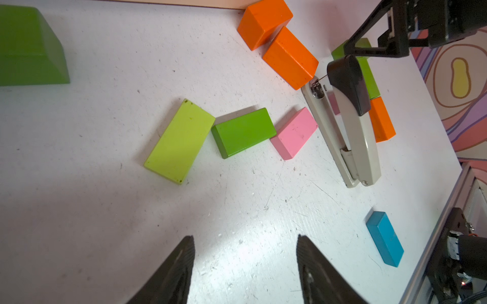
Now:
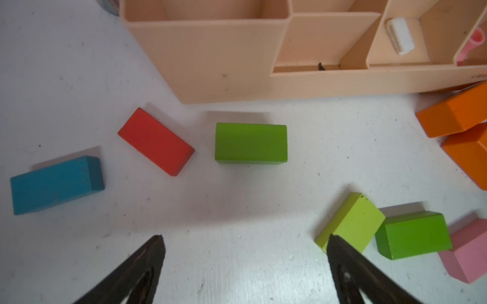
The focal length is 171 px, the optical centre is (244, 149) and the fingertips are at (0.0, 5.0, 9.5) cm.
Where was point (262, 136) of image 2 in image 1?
out of view
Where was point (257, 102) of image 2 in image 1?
out of view
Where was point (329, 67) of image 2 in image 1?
out of view
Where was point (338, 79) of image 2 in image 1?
out of view
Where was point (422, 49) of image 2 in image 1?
out of view
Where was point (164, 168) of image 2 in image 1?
out of view
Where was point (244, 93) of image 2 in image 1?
out of view
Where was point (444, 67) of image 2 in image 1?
out of view
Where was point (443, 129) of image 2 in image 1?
[254, 36]
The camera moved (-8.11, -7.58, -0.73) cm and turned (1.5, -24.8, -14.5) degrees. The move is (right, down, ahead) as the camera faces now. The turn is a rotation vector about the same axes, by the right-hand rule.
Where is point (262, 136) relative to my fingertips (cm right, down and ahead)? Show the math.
Match in image 1: out of view, so can't triangulate
Depth by eye ≈ 14.1 cm
Right of the camera = (x - centre x) × depth / focal length = (262 - 244) × 14.1 / 171 = 1.5 cm
Down from the camera = (y - centre y) × depth / focal length = (136 - 149) × 14.1 / 171 = -1.1 cm
Offset = (right, down, depth) - fingertips = (1.5, -1.1, 14.1) - (0.0, 5.0, 9.5) = (1.5, -6.1, 4.6) cm
Between the fingers? no
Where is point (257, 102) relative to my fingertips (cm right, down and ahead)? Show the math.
Match in image 1: out of view, so can't triangulate
Depth by eye ≈ 17.6 cm
Right of the camera ≈ 1.4 cm
Down from the camera ≈ -4.5 cm
Offset = (right, down, depth) - fingertips = (1.4, -4.5, 17.6) - (0.0, 5.0, 9.5) = (1.4, -9.5, 8.1) cm
Between the fingers? no
